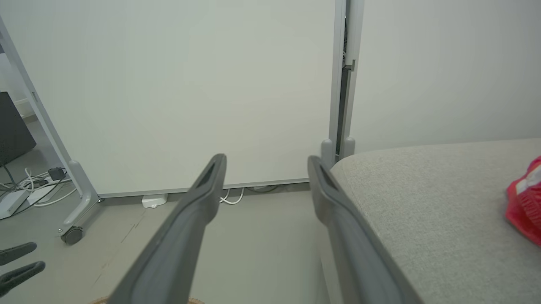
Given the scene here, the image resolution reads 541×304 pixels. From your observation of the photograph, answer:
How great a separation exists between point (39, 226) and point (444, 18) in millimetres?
1613

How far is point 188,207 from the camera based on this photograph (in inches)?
2.90

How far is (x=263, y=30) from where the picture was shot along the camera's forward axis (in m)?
0.57

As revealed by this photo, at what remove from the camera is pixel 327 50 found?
59.5 centimetres

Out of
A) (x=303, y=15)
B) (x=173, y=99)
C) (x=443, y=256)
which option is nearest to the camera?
(x=443, y=256)

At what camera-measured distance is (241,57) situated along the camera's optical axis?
0.60 meters

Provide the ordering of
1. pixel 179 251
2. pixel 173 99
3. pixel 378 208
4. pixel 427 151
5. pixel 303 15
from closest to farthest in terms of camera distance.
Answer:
pixel 179 251 < pixel 378 208 < pixel 427 151 < pixel 303 15 < pixel 173 99

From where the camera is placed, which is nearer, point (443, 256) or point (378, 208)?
point (443, 256)

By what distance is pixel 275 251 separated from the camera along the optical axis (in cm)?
63.1

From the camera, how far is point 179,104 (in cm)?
66.3

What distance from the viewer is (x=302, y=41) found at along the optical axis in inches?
22.97

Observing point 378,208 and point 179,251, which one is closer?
point 179,251

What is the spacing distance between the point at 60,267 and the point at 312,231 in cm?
82.7

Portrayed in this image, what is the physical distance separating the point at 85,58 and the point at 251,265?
31.02 inches

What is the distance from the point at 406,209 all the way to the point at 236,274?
0.49 metres

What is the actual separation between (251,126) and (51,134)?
27.95 inches

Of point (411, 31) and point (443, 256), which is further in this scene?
point (411, 31)

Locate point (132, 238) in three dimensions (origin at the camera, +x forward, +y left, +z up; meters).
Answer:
(0.711, 0.478, -0.309)

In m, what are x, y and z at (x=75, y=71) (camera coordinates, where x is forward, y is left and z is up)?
(0.608, 0.592, 0.244)

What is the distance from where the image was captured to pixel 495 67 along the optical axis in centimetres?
61.0

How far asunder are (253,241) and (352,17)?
0.73 meters

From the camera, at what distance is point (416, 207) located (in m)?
0.27

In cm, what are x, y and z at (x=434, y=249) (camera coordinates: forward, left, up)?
(21.7, -18.1, -10.8)
